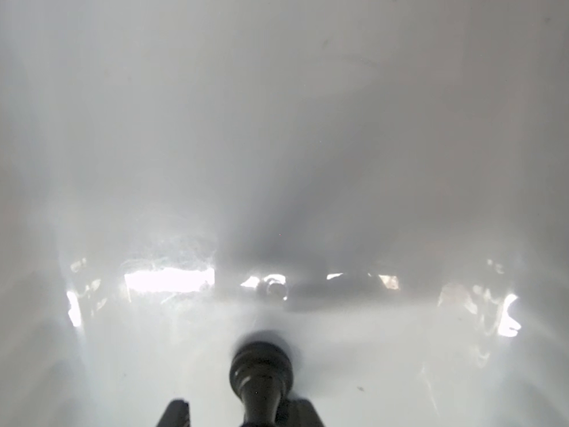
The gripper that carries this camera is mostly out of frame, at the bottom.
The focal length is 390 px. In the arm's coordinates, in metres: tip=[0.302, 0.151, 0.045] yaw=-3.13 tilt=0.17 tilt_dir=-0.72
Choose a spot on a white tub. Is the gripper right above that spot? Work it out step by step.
White tub: pixel (238, 44)
Where the gripper would land: (245, 335)
Gap right in the image ~ -0.002 m
Gap up in the image ~ 0.080 m
Image right, in the arm's axes = (cos(yaw), sin(yaw)) = (cos(-3.13), sin(-3.13)) = (-1.000, -0.012)
Image up, in the arm's axes = (-sin(yaw), cos(yaw)) = (0.012, -1.000)
Move = gap right * image right + gap up * image up = -0.002 * (-1.000, -0.012) + 0.080 * (0.012, -1.000) = (0.003, -0.080) m
Target = tip + move = (0.302, 0.151) + (0.003, -0.080) = (0.305, 0.071) m
Distance to move = sqrt(0.003**2 + (-0.080)**2) = 0.080 m
Lined up (within 0.02 m)? 0.080 >= 0.02, so no
